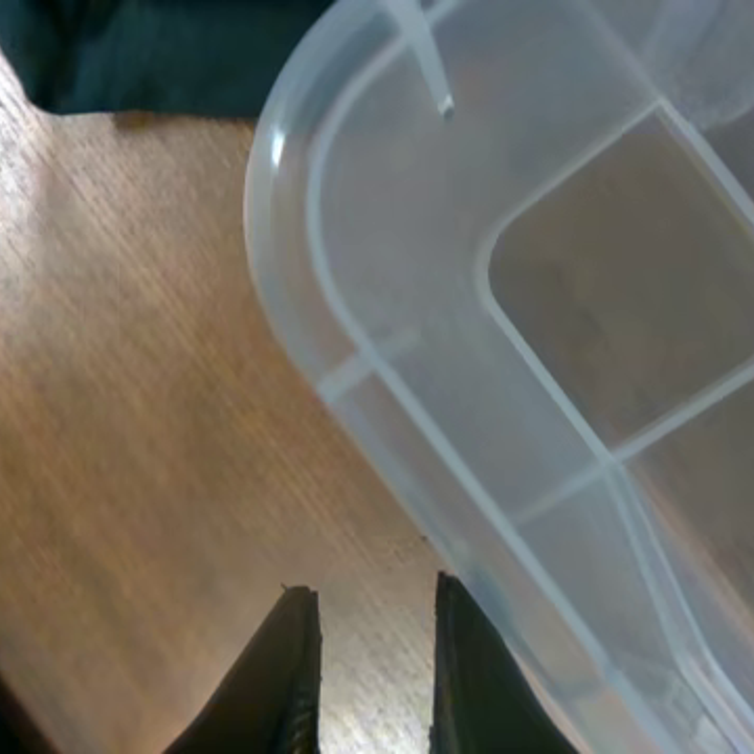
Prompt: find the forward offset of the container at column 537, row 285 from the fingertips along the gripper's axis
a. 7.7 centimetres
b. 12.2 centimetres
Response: b

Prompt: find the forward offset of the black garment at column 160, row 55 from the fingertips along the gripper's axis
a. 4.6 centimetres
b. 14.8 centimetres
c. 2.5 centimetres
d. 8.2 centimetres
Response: b

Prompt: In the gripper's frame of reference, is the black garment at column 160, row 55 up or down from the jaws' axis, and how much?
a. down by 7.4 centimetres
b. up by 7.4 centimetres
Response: b

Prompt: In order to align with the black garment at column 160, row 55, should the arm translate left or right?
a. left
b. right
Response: a

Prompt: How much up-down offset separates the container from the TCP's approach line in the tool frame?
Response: up by 1.2 centimetres

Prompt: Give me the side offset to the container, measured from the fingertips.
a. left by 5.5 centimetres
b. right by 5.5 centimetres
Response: b

